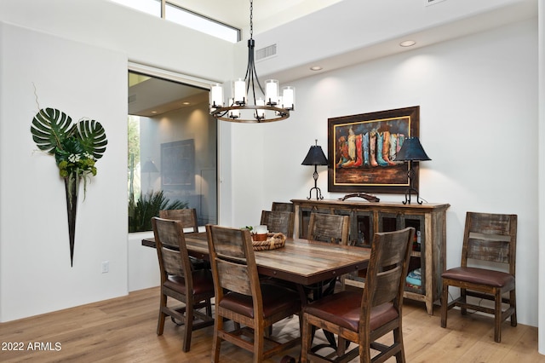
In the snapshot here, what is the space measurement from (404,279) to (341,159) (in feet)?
8.60

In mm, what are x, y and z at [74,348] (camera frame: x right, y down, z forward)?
(-1541, 1302, 2949)

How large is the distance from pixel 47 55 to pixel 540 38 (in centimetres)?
446

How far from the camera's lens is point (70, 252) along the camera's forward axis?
395 centimetres

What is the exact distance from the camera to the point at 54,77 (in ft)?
12.8

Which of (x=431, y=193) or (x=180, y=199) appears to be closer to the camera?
(x=431, y=193)

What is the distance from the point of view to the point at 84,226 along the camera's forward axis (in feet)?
13.4

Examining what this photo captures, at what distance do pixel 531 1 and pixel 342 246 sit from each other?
8.40 feet

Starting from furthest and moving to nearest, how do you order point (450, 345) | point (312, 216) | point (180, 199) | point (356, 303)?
point (180, 199) → point (312, 216) → point (450, 345) → point (356, 303)

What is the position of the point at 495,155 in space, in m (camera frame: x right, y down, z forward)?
(2.12, -0.25, 3.61)

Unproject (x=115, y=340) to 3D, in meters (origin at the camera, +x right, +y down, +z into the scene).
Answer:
(-1.29, 1.30, 3.11)

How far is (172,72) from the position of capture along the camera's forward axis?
5.06m

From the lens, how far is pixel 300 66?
4.86 meters

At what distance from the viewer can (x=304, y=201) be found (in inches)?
183

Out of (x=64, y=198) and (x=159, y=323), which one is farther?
(x=64, y=198)

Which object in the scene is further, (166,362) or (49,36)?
(49,36)

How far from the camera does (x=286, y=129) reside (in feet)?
18.2

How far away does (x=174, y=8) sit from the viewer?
5254mm

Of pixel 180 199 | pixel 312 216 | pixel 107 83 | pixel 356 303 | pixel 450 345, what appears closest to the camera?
pixel 356 303

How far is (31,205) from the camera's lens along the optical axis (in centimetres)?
372

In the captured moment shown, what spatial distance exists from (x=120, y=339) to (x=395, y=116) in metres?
3.55

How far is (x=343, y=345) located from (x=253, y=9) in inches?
186

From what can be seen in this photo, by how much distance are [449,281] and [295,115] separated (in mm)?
3041
